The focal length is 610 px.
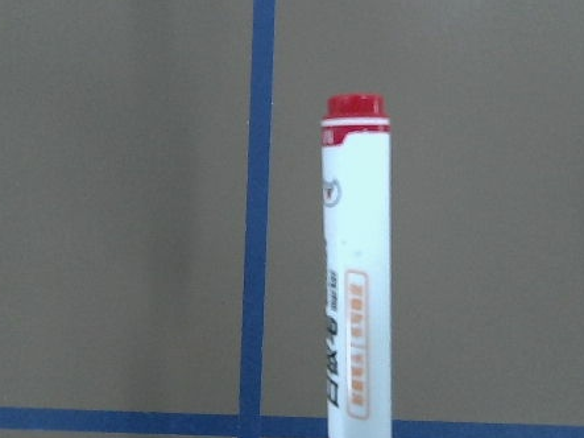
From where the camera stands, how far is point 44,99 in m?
0.29

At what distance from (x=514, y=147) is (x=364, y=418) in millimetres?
194

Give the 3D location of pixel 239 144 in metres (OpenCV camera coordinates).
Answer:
(-0.024, -0.035, 0.286)

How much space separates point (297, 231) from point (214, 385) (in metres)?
0.08

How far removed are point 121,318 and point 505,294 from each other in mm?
178

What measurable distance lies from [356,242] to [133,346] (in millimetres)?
195

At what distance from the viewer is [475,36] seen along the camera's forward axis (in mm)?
281

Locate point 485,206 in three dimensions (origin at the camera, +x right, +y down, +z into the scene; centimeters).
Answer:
(9.0, -0.6, 28.1)

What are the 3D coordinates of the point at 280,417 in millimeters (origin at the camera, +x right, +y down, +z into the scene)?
(-5, 92, 285)

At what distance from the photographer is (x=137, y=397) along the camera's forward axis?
287 mm

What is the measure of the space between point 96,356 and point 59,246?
54 mm

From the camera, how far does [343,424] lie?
0.13 metres

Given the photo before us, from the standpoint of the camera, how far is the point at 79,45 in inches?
11.37

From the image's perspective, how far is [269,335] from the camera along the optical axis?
28.5cm

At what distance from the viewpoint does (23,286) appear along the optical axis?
0.29m

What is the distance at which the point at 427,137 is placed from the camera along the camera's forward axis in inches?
11.11

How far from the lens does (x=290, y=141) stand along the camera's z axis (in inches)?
11.21
